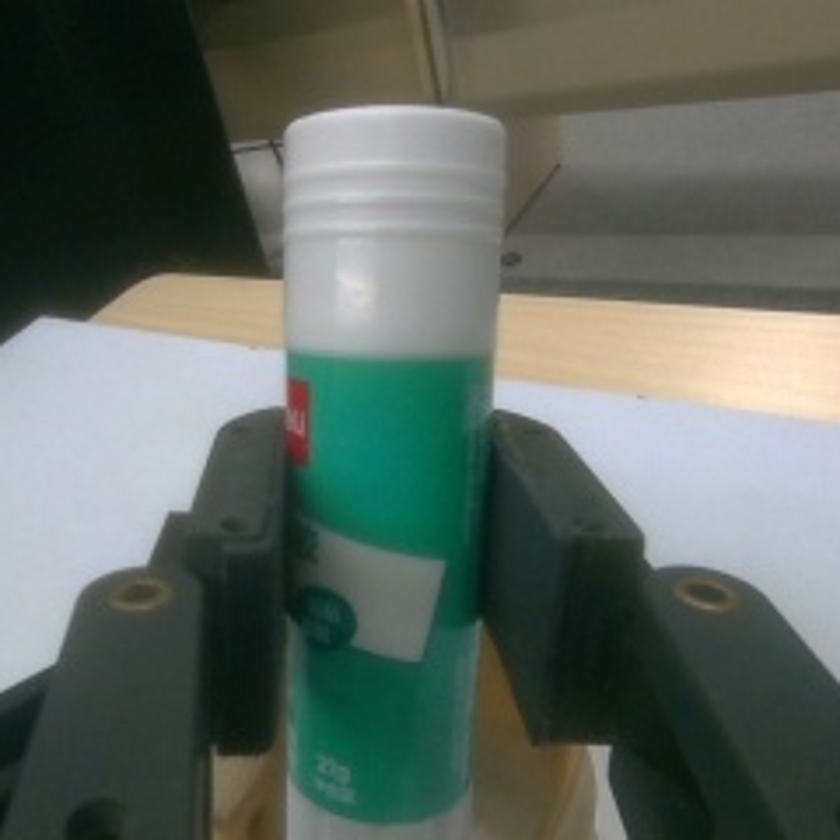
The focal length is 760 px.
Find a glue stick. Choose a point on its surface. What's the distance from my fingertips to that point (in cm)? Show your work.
Where the fingertips would meet: at (373, 478), depth ≈ 11.2 cm
Glue stick: at (393, 169), depth ≈ 8.0 cm
Forward = object depth - fingertip depth = 8.0 - 11.2 = -3.2 cm
Right of the fingertips ≈ 0.0 cm
Down from the fingertips ≈ -3.5 cm
Distance = sqrt(forward^2 + right^2 + down^2) = sqrt((-3.2)^2 + 0.0^2 + (-3.5)^2) = 4.7 cm
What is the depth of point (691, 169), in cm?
182.3
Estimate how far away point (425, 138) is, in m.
0.080
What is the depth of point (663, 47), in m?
1.266
